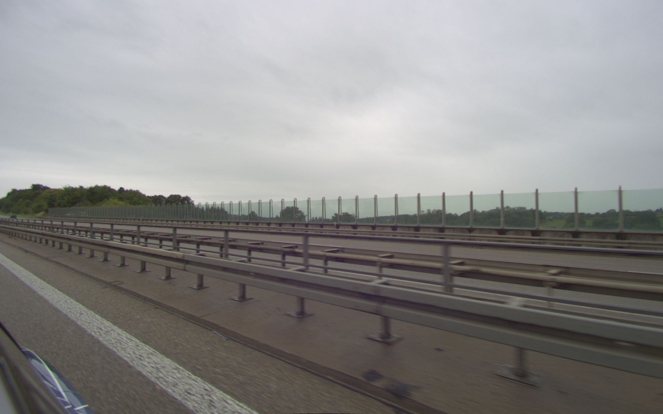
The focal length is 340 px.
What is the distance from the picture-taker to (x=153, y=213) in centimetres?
5994

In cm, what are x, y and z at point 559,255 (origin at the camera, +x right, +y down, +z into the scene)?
(1150, 240, 1701)

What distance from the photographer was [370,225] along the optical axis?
29.6m

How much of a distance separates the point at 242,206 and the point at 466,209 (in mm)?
26796

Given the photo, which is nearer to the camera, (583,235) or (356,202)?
(583,235)

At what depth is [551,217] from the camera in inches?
822

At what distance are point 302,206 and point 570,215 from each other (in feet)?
73.7

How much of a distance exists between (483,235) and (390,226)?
24.0ft

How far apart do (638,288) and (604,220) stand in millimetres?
19494

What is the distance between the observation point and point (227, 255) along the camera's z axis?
43.1 ft

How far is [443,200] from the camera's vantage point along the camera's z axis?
25415 mm

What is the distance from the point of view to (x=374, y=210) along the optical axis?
29254mm

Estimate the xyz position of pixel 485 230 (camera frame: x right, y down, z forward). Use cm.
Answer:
(1075, 161, 2323)

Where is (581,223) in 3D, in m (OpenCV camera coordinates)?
(14.95, 1.00, 20.21)

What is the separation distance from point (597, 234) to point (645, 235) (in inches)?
78.9

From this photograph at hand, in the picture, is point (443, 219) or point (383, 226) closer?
point (443, 219)

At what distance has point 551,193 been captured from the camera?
20.9 meters

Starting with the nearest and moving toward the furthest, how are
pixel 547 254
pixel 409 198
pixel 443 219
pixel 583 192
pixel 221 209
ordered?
pixel 547 254 < pixel 583 192 < pixel 443 219 < pixel 409 198 < pixel 221 209

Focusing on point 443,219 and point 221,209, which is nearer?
point 443,219

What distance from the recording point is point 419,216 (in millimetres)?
26665

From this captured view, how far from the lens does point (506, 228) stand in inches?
888

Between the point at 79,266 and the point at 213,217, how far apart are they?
38.6 m

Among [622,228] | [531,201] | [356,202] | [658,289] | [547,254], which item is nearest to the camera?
[658,289]
